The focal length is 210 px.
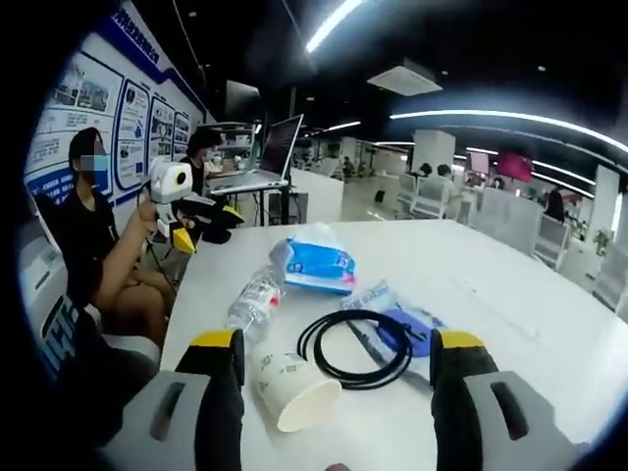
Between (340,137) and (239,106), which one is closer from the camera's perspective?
(239,106)

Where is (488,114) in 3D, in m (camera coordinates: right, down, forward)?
(2.994, -2.444, 2.701)

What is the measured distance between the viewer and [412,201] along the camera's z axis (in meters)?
3.115

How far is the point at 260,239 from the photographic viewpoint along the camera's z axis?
57.0cm

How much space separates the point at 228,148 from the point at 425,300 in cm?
516.6

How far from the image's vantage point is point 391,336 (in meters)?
0.262

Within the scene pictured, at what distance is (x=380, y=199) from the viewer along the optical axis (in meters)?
4.863

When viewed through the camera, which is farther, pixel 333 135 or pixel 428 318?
pixel 333 135

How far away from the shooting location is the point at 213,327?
0.255m

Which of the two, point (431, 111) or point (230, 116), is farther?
point (431, 111)

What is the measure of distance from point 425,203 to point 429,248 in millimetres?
2619

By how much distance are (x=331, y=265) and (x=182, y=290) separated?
0.294m

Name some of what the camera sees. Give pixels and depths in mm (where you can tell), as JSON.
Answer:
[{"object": "cup", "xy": [291, 391], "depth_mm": 131}, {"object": "laptop", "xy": [281, 147], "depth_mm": 706}, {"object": "cable", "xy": [353, 348]}, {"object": "seated person", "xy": [88, 235]}]

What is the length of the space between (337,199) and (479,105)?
11.724 feet

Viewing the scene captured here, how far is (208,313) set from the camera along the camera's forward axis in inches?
10.97

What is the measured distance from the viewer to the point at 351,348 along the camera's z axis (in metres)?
0.258

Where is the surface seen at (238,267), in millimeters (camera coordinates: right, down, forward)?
(-214, 63, 425)

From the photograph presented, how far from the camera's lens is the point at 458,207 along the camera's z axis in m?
3.177
